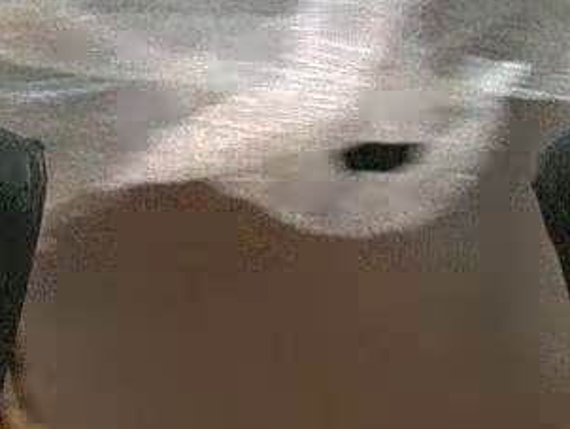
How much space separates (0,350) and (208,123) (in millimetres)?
277

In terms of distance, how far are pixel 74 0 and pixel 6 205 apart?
0.852 feet

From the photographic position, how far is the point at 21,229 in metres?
0.09

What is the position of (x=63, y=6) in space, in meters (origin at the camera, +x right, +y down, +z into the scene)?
(-0.098, -0.091, 0.322)

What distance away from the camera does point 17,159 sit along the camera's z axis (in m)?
0.09

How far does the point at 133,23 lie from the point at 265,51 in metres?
0.06

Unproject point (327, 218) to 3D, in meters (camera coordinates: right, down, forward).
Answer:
(0.021, 0.001, 0.404)

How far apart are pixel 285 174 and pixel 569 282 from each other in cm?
28.6

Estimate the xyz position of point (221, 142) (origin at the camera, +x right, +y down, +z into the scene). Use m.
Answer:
(-0.030, -0.034, 0.359)

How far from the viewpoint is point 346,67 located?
0.34 m

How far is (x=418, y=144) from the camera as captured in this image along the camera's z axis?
1.279 ft

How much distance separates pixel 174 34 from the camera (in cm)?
33.6

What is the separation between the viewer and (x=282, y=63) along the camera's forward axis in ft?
1.11

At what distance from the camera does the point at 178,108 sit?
0.36 metres

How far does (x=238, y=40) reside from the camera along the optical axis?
1.111 feet

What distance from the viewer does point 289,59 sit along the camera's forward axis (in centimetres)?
33.8
